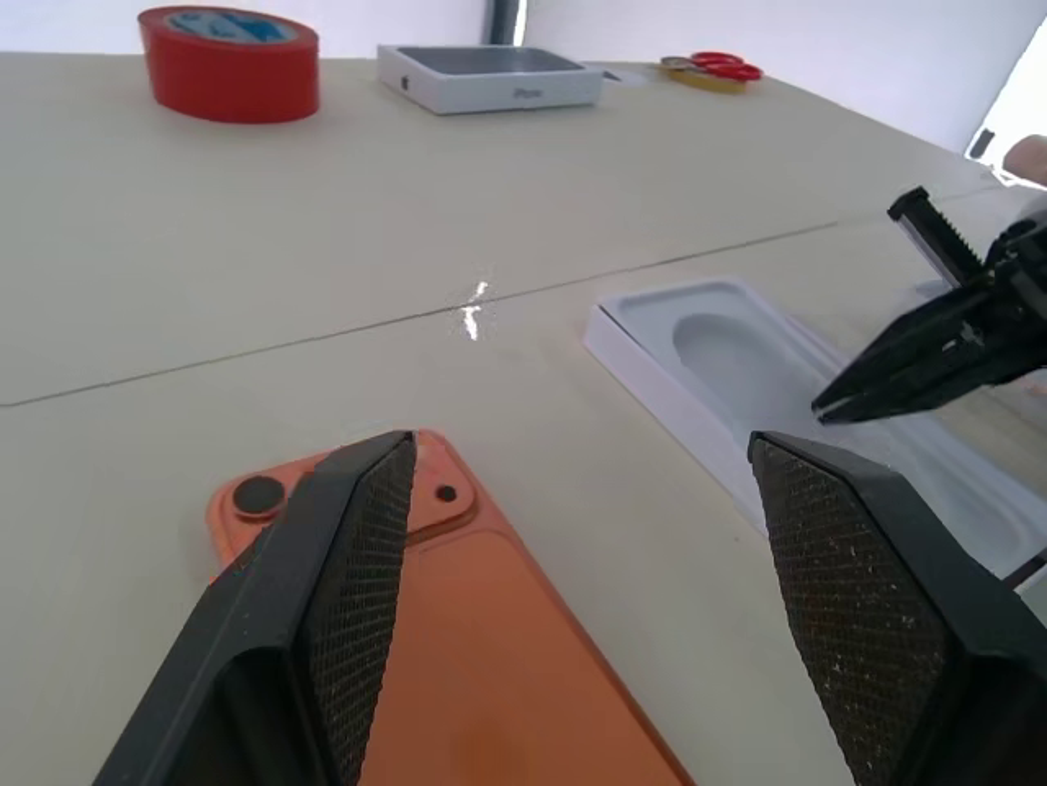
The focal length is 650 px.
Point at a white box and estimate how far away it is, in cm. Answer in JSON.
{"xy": [452, 81], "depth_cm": 51.2}
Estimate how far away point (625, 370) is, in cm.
28.2
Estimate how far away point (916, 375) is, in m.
0.24
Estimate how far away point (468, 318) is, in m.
0.30
